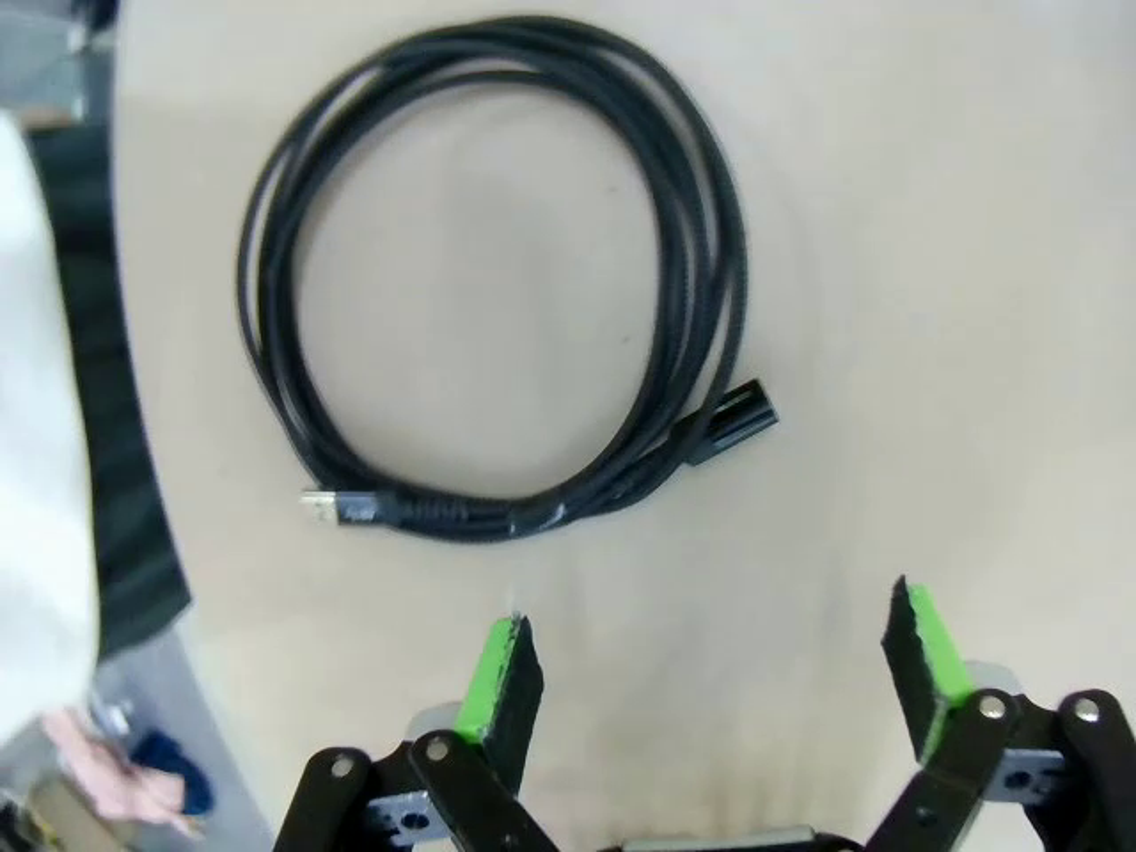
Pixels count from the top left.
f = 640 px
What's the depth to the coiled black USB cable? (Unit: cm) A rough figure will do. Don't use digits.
Fourteen centimetres
